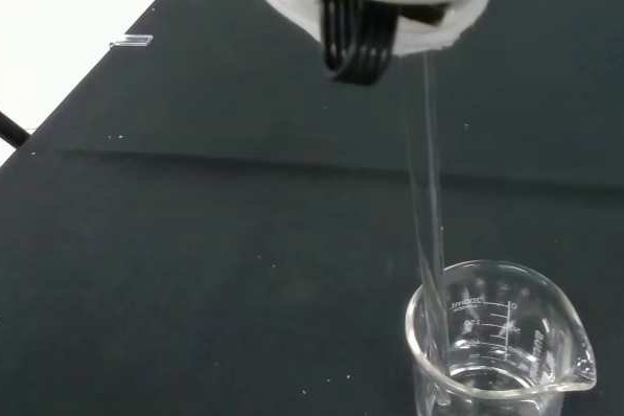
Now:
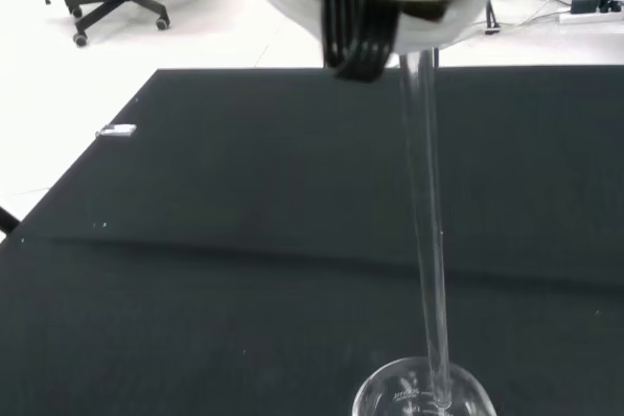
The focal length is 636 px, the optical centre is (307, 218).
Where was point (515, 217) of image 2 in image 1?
[577, 126]
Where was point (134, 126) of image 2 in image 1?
[150, 37]
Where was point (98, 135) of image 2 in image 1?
[112, 46]
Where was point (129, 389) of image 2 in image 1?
[149, 305]
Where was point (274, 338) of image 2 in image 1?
[306, 253]
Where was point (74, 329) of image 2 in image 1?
[89, 244]
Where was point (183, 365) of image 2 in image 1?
[207, 281]
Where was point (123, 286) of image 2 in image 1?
[141, 200]
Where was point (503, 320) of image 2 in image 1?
[565, 234]
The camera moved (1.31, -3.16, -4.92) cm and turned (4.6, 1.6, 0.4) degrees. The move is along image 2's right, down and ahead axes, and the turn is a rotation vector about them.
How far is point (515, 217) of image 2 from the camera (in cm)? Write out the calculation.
In image 1: (577, 126)
Lens distortion: small
Corrected for the turn = (577, 126) rotated by (-4.6, -1.6, -0.4) degrees = (554, 177)
Parallax in y = 177 - 217 = -40 px
Pixels from centre = 177 - 218 = -41 px
Depth = (focal length * move down - pixels from centre * move ahead) / parallax = (636 * (-3.16) - (-41) * (-4.92)) / (-40) = (-2009.76 - 201.72) / (-40) = -2211.48 / (-40) = 55.3 cm
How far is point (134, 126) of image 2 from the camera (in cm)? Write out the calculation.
In image 1: (150, 37)
Lens distortion: small
Corrected for the turn = (150, 37) rotated by (-4.6, -1.6, -0.4) degrees = (133, 91)
Parallax in y = 91 - 126 = -35 px
Pixels from centre = 91 - 218 = -127 px
Depth = (focal length * move down - pixels from centre * move ahead) / parallax = (636 * (-3.16) - (-127) * (-4.92)) / (-35) = (-2009.76 - 624.84) / (-35) = -2634.6 / (-35) = 75.3 cm
